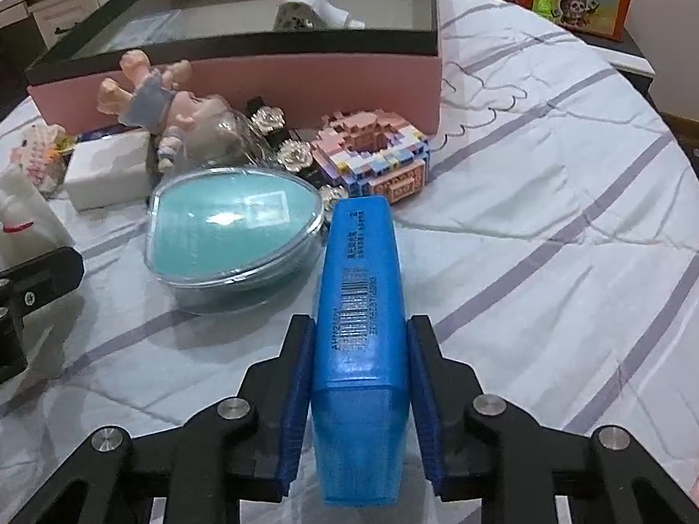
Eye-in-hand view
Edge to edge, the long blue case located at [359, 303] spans 0.023 m.
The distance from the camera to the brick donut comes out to 0.192 m.
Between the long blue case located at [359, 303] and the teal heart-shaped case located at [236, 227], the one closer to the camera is the long blue case.
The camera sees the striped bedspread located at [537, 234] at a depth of 0.172 m.
